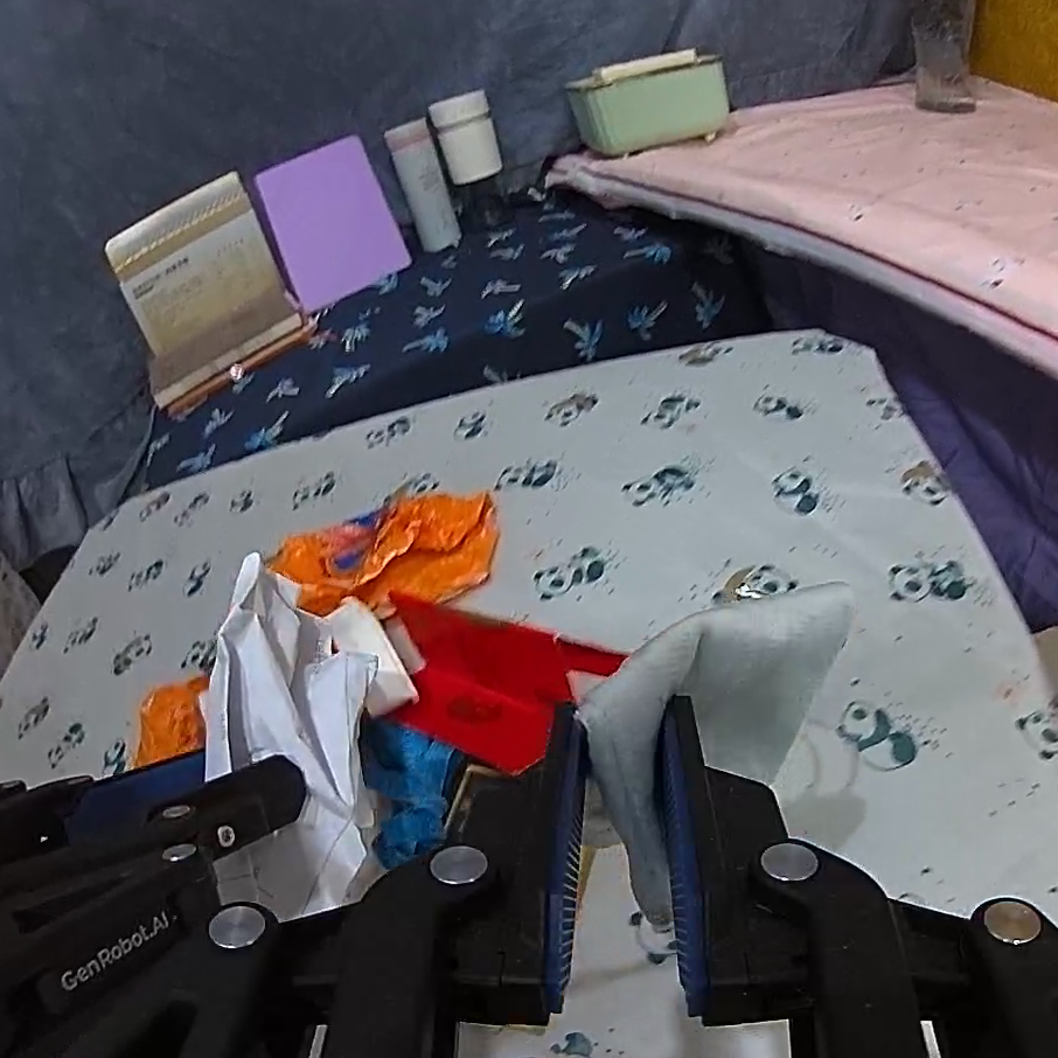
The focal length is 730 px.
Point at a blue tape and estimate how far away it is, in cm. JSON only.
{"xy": [410, 789], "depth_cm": 25.4}
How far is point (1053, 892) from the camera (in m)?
0.185
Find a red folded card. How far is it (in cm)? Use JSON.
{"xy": [493, 686], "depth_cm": 29.7}
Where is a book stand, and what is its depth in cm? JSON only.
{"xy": [211, 289], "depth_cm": 80.5}
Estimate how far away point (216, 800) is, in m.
0.136
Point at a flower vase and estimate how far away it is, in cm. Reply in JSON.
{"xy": [941, 18], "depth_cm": 78.0}
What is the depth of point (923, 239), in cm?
46.0
